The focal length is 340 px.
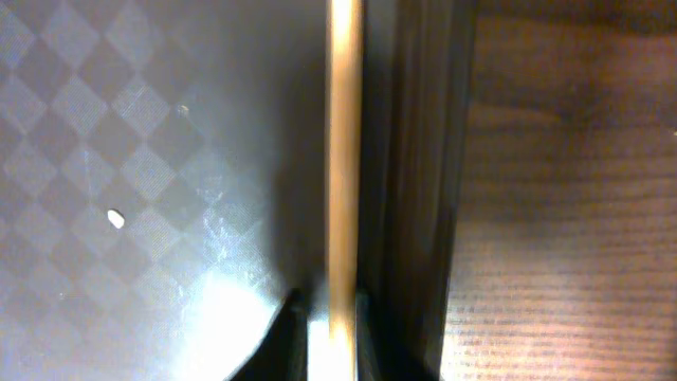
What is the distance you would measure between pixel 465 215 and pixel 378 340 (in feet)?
0.15

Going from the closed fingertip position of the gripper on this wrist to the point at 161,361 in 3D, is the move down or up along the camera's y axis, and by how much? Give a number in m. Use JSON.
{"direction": "down", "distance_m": 0.020}

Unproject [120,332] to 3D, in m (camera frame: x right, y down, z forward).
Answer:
(-0.067, 0.045, 0.106)

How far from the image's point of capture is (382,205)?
0.09m

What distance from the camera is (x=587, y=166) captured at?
0.09 metres

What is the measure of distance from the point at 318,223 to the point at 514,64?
6.3cm

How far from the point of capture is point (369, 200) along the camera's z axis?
0.304ft

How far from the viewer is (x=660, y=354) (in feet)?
0.32

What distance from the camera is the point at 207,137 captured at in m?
0.09

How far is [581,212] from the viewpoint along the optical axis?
3.56 inches

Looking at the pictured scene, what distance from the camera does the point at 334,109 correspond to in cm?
8.4

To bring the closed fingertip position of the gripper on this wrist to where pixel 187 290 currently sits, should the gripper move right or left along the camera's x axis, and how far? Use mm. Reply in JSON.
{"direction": "left", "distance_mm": 43}

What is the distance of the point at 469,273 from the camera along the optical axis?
0.10 metres

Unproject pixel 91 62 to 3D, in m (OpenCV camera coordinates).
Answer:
(-0.064, -0.033, 0.089)

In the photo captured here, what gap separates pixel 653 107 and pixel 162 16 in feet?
0.41

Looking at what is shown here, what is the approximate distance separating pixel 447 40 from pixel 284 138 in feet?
0.15

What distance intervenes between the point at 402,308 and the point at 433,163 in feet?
0.14

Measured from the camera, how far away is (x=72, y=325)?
107mm

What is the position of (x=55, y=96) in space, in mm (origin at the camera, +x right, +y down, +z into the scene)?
(-76, -25, 92)

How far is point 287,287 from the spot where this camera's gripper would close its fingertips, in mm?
15

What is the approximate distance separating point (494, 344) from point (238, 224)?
82mm

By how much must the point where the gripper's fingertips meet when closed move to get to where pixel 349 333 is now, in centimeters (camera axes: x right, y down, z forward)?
(0.3, -0.7, -2.9)
